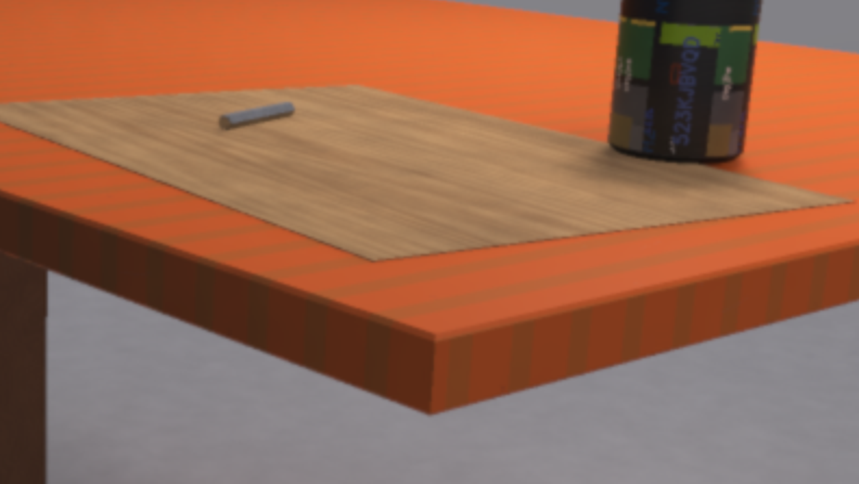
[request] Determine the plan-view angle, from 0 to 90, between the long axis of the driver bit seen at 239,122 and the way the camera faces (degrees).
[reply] 25 degrees.
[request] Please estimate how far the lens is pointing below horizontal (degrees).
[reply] 13 degrees.
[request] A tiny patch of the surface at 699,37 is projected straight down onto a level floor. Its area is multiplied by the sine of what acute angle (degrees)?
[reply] 0 degrees.
